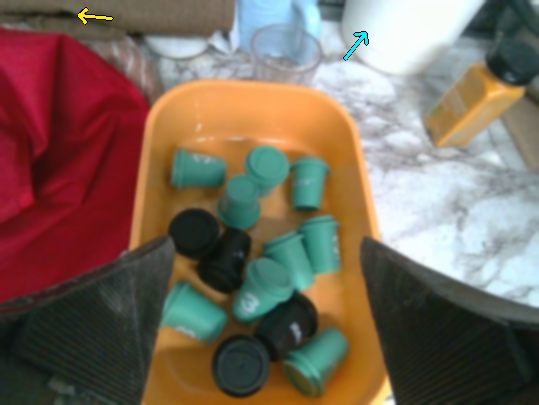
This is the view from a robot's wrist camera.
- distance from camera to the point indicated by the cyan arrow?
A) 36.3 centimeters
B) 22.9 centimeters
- A)
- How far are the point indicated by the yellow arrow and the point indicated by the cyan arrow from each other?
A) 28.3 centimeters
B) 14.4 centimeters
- A)
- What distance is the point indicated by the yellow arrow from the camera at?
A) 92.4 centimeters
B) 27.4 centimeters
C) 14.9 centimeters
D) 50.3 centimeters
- B)
